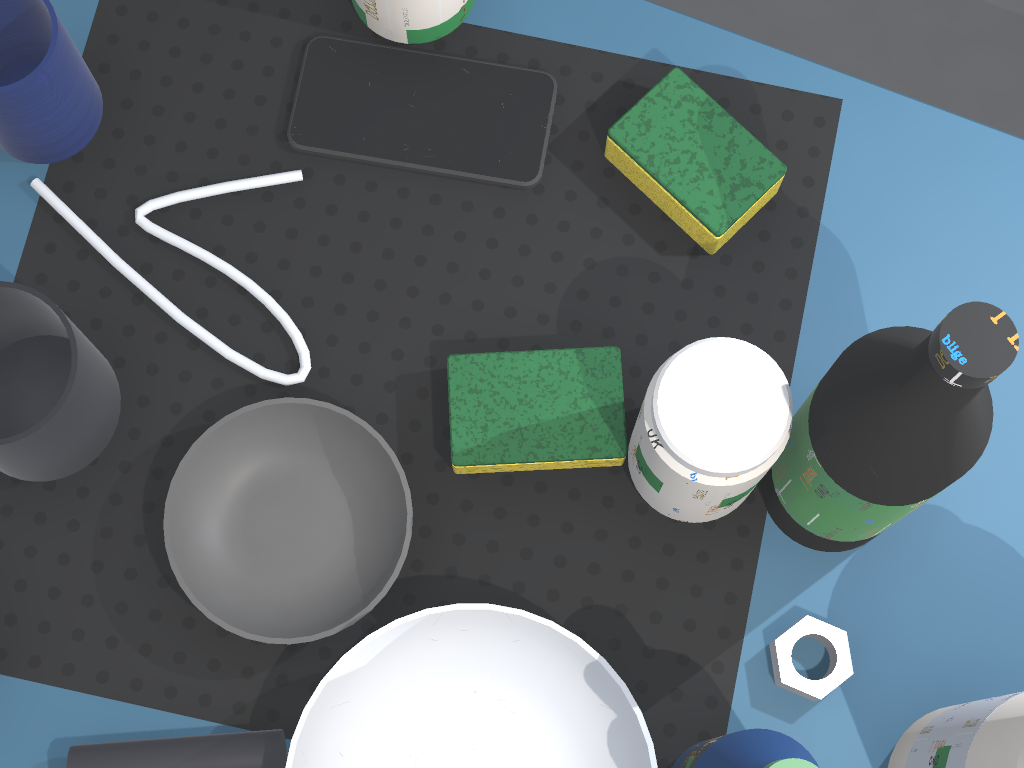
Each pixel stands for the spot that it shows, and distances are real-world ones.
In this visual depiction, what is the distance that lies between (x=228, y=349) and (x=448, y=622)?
20.4cm

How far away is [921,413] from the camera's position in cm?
68.4

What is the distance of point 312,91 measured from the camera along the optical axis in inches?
38.00

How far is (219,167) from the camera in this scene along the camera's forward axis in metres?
0.962

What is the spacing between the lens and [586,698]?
86.4cm

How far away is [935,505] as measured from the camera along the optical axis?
36.07 inches

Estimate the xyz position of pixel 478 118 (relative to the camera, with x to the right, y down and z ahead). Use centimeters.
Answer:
(-1.9, -15.4, 96.1)

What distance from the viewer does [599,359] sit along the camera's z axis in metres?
0.906

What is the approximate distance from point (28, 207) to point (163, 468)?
6.90 inches

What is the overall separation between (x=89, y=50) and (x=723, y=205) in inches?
15.13

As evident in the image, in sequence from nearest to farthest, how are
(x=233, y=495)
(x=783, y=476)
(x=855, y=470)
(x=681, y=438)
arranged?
(x=855, y=470), (x=681, y=438), (x=783, y=476), (x=233, y=495)

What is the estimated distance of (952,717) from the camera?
2.647 ft

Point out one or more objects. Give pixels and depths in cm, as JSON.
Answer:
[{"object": "bowl", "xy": [288, 520], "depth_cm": 90.9}, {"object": "bottle", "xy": [889, 428], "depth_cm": 70.1}]

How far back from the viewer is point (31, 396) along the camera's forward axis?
92.5 cm

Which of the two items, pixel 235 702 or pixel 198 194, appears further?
pixel 198 194

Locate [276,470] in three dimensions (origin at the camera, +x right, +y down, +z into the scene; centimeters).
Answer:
(-13.0, 4.8, 91.6)

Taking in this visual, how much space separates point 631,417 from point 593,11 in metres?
0.248

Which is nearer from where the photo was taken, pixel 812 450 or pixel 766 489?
pixel 812 450
